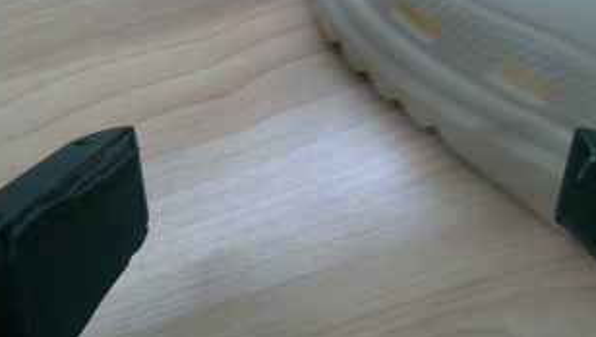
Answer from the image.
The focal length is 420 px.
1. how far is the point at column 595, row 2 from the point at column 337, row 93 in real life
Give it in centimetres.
The point at column 337, row 93 and the point at column 595, row 2 are 8.6cm apart.
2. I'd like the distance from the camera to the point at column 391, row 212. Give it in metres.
In camera coordinates, the point at column 391, row 212 has a depth of 0.140m.
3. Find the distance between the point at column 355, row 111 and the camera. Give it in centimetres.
From the viewpoint of this photo, the point at column 355, row 111 is 15.4cm away.
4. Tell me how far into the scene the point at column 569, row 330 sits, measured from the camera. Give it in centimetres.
The camera sees the point at column 569, row 330 at a depth of 12.6cm.
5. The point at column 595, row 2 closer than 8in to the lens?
yes
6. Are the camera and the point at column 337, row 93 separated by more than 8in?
no
